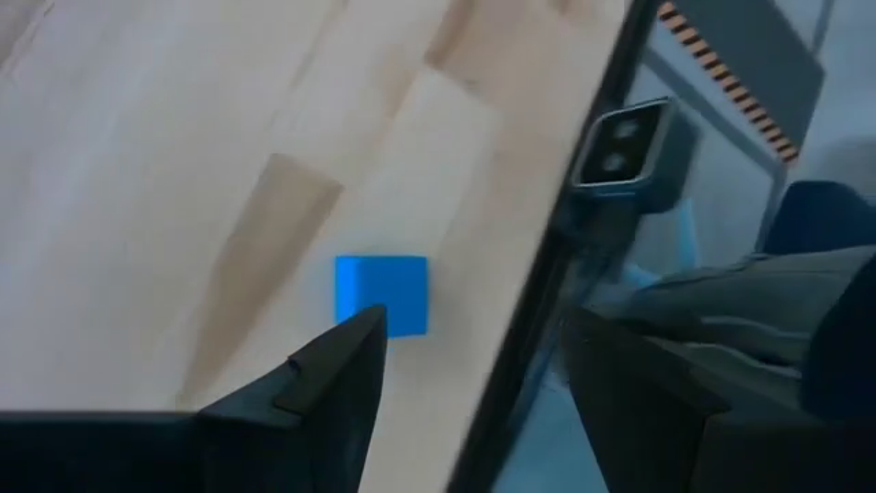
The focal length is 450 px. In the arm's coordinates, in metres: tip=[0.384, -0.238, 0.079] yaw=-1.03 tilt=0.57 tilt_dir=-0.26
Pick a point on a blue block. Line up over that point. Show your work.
Blue block: at (378, 280)
Where the gripper would land: (399, 308)
Gap right in the picture ~ -0.009 m
Gap up in the picture ~ 0.011 m
Picture right, in the arm's axes = (cos(yaw), sin(yaw)) = (cos(-1.03), sin(-1.03)) = (0.515, -0.857)
Picture up, in the arm's axes = (-sin(yaw), cos(yaw)) = (0.857, 0.515)
Move = gap right * picture right + gap up * picture up = -0.009 * (0.515, -0.857) + 0.011 * (0.857, 0.515) = (0.005, 0.013) m
Goal = tip + move = (0.384, -0.238) + (0.005, 0.013) = (0.389, -0.225) m
Length of the move = sqrt(0.005**2 + 0.013**2) = 0.014 m
Lined up before the move (within 0.02 m)? 0.014 < 0.02, so yes
